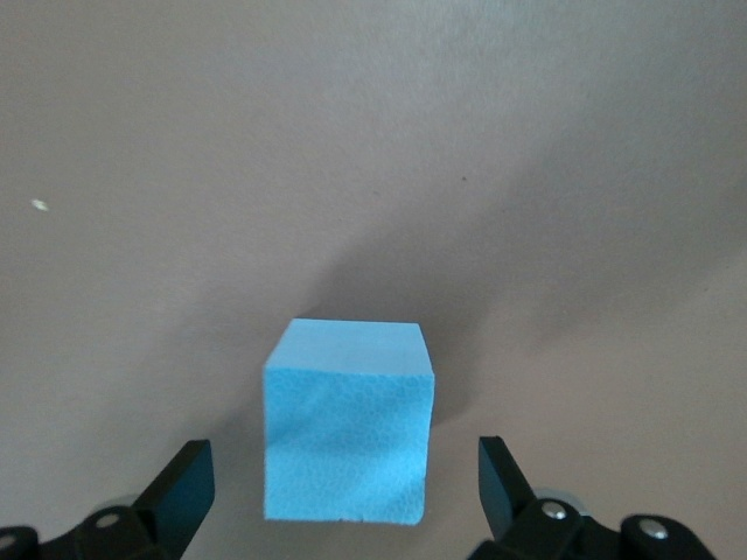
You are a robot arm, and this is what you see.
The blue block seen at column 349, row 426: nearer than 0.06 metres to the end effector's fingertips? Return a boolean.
true
